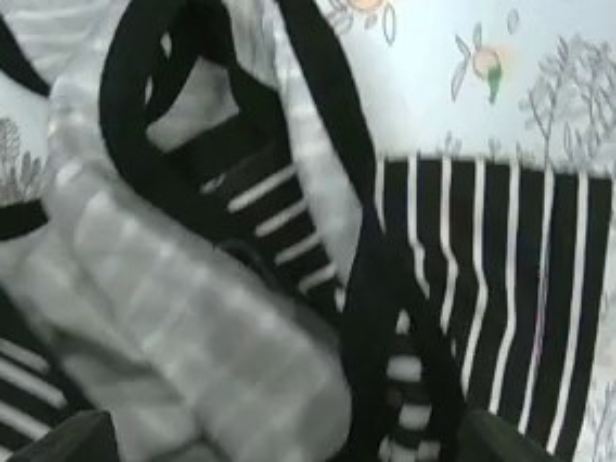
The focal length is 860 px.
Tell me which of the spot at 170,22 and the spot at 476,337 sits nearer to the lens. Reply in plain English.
The spot at 170,22, by the look of it.
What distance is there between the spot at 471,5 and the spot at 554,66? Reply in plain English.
0.030 meters or so.
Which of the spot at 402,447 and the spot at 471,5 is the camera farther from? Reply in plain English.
The spot at 471,5 is more distant.
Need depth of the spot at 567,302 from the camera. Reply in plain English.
0.249 meters, roughly.
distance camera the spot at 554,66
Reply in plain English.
Around 0.258 meters.
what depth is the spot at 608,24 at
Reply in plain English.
Its depth is about 0.259 meters.
